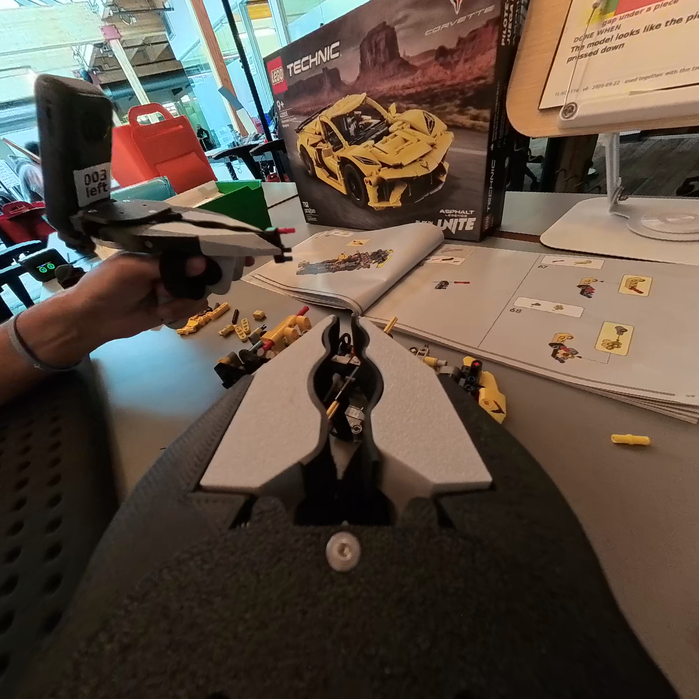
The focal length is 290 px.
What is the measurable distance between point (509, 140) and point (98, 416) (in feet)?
1.809

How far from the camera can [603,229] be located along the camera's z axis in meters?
0.354

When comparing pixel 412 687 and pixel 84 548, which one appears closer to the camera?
pixel 412 687

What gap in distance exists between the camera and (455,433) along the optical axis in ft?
0.248

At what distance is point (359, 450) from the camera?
0.681 feet

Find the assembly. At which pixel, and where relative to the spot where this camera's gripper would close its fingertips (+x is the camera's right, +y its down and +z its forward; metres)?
[281,335], offset (-0.052, 0.004, 0.075)

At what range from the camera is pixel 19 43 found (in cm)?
409.3

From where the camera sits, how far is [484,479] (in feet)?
0.213

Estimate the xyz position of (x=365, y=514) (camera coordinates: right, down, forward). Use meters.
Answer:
(0.010, 0.099, 0.176)

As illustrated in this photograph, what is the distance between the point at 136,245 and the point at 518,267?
37.3 cm

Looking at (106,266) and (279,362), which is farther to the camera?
(106,266)

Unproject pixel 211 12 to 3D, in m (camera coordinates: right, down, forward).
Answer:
(-2.058, -5.032, 4.379)

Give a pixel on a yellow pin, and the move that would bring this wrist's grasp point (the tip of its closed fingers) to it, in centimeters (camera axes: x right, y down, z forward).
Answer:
(630, 438), offset (16.5, 6.8, 2.0)

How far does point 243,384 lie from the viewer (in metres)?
0.091

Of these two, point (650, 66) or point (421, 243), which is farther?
point (421, 243)

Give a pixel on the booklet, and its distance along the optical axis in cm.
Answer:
(492,302), 29.6 cm

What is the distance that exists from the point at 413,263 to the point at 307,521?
30.9 cm

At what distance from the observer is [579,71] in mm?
265

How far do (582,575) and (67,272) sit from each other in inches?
33.75

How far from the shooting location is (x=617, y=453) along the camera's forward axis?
6.77 inches
